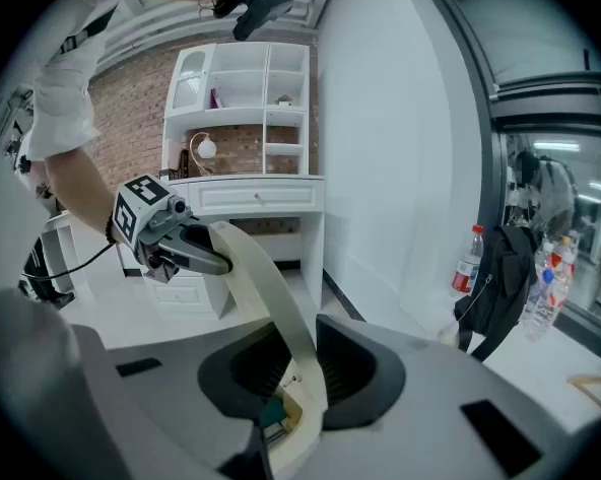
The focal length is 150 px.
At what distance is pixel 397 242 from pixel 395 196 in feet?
0.526

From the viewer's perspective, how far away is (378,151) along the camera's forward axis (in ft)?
1.730

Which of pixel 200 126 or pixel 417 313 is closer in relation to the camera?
pixel 417 313

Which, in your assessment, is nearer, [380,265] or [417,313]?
[417,313]

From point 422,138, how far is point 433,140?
1.65 inches

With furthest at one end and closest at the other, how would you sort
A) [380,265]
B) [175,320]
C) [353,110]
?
[175,320]
[353,110]
[380,265]

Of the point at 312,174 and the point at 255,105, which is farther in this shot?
the point at 312,174

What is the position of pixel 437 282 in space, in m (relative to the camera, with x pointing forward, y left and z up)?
(0.339, -0.390, -0.122)

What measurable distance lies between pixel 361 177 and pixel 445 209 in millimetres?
439

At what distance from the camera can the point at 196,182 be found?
1.870 feet

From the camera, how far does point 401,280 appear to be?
45.8 cm

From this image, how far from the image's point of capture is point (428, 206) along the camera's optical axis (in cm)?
34.0

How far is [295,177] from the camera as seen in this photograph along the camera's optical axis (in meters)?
0.644

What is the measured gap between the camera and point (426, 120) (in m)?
0.284

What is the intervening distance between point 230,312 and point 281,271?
24.84 inches

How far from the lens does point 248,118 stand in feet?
3.066

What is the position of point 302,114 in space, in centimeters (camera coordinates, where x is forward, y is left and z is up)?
(88.6, -0.2, 86.8)

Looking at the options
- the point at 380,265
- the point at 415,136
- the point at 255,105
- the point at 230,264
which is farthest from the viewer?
the point at 255,105

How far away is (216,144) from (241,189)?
0.862 meters

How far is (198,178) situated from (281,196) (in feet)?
1.223

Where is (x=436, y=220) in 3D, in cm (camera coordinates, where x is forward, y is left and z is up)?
(32.1, -35.7, 5.2)

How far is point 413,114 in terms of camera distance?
0.322m

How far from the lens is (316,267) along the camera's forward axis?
0.860 m
